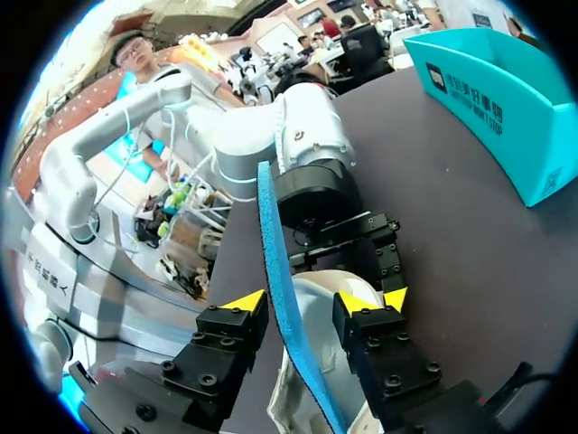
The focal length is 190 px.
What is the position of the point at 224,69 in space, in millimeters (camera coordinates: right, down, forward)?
(-1705, -3384, 2922)

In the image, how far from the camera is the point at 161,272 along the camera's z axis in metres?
1.86

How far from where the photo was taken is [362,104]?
1.404 ft

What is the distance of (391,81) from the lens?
0.41 meters

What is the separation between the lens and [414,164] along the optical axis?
0.810ft

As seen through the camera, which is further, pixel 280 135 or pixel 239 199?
pixel 239 199

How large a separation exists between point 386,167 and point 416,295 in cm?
20.2

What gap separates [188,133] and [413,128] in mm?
473

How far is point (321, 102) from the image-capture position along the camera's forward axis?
0.25 m

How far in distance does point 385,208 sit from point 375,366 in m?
0.23

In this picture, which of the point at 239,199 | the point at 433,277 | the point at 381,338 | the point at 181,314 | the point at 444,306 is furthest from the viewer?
the point at 181,314

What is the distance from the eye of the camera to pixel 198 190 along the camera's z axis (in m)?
1.93

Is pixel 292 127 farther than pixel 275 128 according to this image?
No

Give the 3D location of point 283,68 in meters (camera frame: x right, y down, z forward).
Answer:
(-0.250, -2.086, 1.945)

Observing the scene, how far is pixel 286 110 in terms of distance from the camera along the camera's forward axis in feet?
0.83

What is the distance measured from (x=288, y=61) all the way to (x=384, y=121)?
2689mm

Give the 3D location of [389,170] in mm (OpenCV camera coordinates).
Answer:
(140, -83, 273)

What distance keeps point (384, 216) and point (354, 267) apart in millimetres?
93

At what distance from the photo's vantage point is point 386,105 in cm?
36.4

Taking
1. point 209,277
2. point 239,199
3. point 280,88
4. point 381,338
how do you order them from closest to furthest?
point 381,338 → point 239,199 → point 280,88 → point 209,277

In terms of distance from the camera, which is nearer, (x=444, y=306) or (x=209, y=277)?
(x=444, y=306)

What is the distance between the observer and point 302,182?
0.492 ft

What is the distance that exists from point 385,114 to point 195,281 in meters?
2.44
